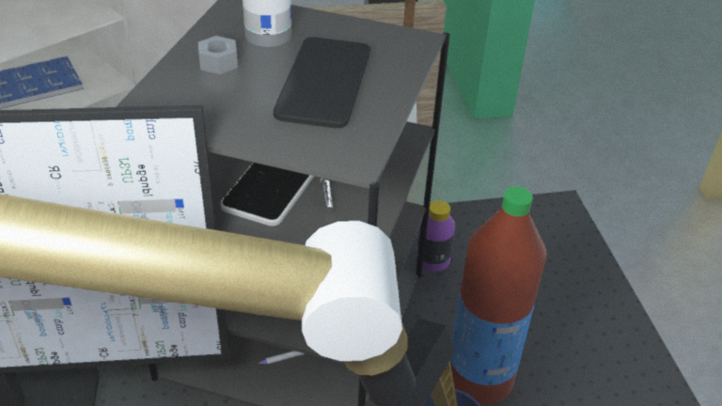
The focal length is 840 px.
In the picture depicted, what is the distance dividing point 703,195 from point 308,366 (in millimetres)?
2050

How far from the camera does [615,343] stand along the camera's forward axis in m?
1.137

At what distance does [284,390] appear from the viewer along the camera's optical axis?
1.054m

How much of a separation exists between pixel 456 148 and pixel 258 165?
197.1 centimetres

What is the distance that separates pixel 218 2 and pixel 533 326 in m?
0.598

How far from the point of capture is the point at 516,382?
108.2cm

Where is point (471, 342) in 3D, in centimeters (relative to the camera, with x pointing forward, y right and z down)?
(99.0, 13.1, 16.6)

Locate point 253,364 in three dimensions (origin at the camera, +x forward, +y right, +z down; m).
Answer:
(1.084, -0.139, 0.209)

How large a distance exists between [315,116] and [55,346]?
0.392 metres

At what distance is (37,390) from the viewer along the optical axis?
1038mm

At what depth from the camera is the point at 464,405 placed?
0.971m

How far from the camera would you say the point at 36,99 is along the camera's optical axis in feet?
6.663

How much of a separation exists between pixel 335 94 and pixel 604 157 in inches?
86.77

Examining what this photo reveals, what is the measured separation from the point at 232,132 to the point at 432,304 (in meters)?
0.487

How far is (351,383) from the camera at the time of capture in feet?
3.495

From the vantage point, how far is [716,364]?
86.74 inches

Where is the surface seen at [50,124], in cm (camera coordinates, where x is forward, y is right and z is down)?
(73.3, -26.9, -6.8)

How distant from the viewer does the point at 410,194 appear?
268.7cm
